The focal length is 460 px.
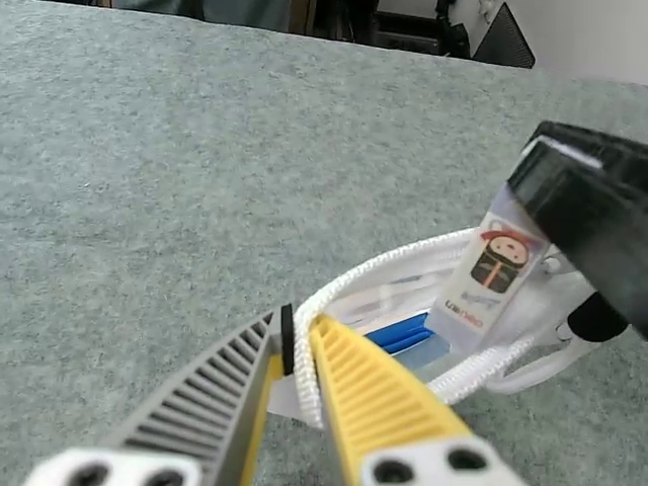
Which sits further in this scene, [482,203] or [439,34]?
[439,34]

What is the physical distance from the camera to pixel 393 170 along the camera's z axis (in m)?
0.436

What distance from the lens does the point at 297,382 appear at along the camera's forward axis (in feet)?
0.429

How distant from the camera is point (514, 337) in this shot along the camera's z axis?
0.554 ft

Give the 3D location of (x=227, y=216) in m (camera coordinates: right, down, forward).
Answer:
(-0.071, -0.018, 0.377)

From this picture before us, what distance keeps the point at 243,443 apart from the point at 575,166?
11.4 centimetres

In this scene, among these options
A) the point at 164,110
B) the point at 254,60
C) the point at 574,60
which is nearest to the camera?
the point at 164,110

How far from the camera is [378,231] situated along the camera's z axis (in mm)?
395

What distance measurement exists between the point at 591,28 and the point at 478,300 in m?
1.155

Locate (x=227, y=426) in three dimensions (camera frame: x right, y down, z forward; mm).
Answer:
(-17, 37, 90)

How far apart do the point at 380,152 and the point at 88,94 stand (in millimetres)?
276

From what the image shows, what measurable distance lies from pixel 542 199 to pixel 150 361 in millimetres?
262

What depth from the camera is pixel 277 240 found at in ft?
1.221

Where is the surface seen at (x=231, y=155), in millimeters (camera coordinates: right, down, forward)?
(-74, -74, 412)

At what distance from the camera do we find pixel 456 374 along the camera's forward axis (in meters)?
0.160

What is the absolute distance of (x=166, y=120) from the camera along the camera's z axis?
0.421m

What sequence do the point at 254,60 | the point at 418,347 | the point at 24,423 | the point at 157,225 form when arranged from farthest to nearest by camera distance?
the point at 254,60 > the point at 157,225 > the point at 24,423 > the point at 418,347

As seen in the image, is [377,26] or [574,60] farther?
[377,26]

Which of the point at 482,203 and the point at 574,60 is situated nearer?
the point at 482,203

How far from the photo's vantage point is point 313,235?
38.1 cm

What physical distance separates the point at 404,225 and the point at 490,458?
0.335m

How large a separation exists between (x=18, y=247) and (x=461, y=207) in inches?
14.32

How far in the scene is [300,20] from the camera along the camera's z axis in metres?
1.168
